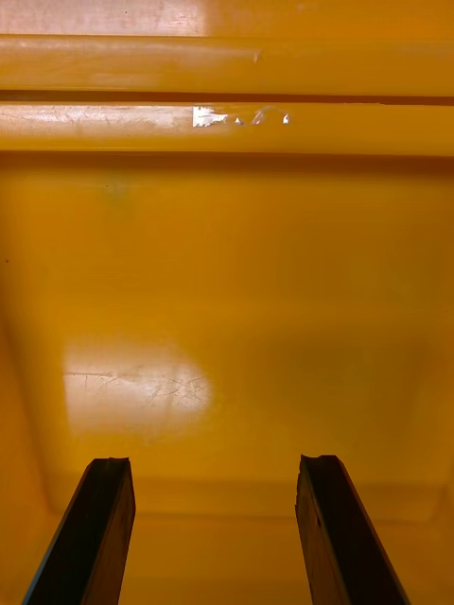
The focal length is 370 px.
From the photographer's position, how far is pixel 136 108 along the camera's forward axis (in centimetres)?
11.9

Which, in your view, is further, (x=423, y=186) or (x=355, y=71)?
(x=423, y=186)

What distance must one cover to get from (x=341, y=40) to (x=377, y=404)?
8.22 inches

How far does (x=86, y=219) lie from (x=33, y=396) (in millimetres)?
129

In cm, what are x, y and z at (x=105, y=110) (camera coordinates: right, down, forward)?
(-3.6, -5.9, 11.9)

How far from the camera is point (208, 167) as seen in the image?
0.615 ft

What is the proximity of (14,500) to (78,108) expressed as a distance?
25.9 centimetres

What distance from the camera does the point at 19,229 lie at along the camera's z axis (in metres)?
0.202

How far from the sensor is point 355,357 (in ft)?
0.749

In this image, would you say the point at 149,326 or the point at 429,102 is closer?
the point at 429,102

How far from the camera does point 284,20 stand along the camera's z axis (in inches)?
6.36

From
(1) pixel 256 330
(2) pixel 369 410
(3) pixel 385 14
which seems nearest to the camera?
(3) pixel 385 14

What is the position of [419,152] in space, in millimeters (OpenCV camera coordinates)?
(66, -46, 121)

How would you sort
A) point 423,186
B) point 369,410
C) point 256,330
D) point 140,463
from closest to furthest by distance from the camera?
point 423,186 → point 256,330 → point 369,410 → point 140,463

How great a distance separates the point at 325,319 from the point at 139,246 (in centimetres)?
11.5

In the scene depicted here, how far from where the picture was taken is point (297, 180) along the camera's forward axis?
0.189 meters

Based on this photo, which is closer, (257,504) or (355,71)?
(355,71)

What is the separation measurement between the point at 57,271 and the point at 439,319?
223 mm

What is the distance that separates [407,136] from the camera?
12.0cm

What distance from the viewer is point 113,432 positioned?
0.256 metres

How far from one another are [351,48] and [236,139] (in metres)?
0.042

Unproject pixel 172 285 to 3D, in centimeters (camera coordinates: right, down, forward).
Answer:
(-2.6, -0.5, 21.3)

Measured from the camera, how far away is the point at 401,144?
0.121 metres
